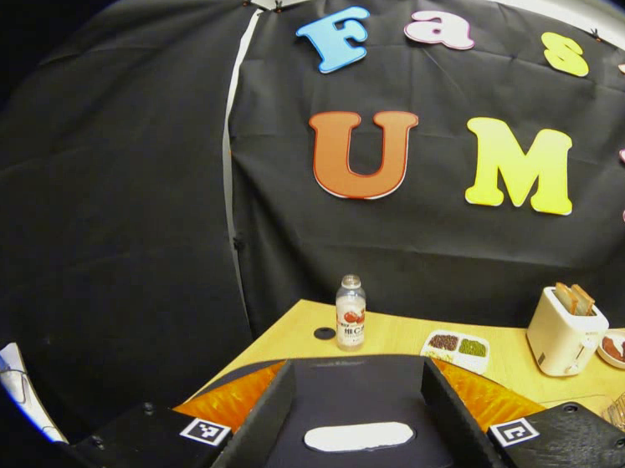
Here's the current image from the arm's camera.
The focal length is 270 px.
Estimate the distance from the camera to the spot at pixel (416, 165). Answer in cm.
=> The spot at pixel (416, 165) sits about 63.6 centimetres away.
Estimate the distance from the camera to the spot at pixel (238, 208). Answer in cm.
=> The spot at pixel (238, 208) sits about 86.5 centimetres away.
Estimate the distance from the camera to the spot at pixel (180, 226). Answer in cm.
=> The spot at pixel (180, 226) sits about 74.4 centimetres away.
